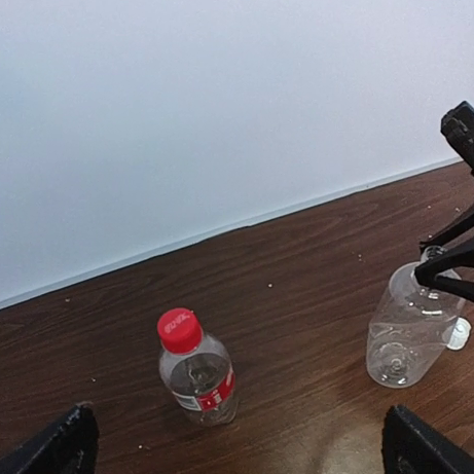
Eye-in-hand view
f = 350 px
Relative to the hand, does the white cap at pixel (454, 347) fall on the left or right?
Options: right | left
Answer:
right
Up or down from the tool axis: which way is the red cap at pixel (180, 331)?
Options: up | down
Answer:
down
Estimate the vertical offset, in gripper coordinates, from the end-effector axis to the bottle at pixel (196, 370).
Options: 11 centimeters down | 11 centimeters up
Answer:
11 centimeters down
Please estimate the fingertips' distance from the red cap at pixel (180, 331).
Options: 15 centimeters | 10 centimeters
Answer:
15 centimeters
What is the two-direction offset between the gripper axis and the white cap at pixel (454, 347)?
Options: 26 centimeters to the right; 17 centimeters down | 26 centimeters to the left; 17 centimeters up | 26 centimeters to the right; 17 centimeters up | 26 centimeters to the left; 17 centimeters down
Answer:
26 centimeters to the right; 17 centimeters down
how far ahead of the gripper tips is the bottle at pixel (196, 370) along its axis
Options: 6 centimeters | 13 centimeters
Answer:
13 centimeters
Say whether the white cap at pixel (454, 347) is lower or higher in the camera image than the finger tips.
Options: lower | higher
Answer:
higher
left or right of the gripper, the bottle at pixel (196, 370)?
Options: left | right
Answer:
left
